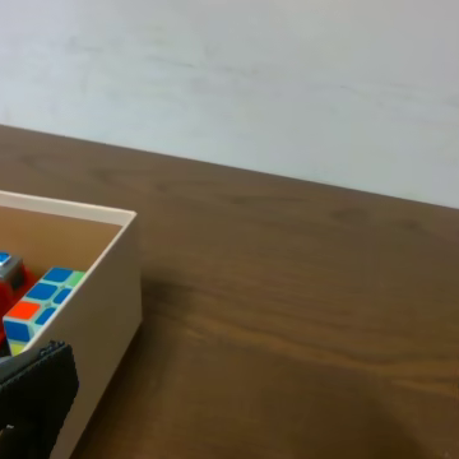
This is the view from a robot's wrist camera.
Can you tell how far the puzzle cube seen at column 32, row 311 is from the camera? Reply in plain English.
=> Roughly 25.5 centimetres.
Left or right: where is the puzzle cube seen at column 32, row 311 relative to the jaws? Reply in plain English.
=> Left, no doubt.
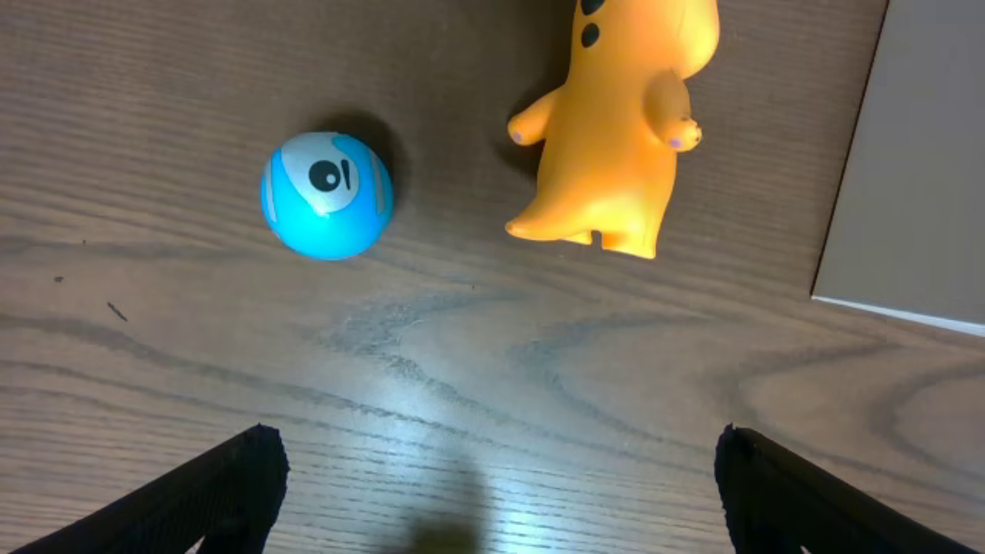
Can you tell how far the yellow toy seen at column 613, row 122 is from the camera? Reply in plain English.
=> Roughly 20.9 centimetres.
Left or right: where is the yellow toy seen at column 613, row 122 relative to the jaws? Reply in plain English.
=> Right, no doubt.
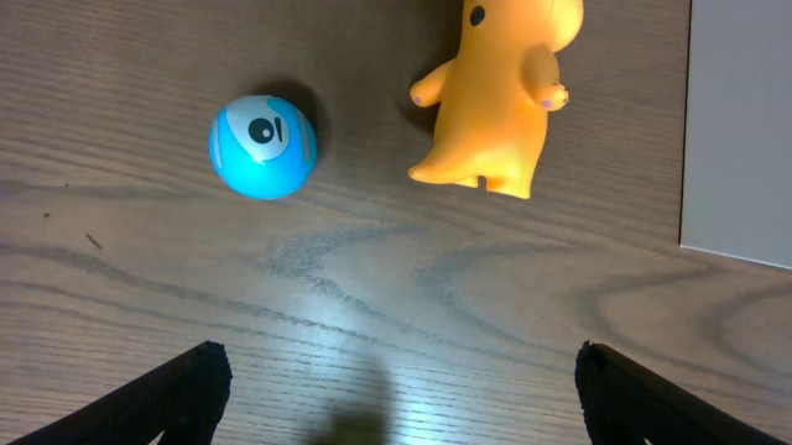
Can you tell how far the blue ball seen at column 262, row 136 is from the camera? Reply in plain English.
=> Roughly 20.5 centimetres.
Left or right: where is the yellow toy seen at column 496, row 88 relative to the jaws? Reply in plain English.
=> Right, no doubt.
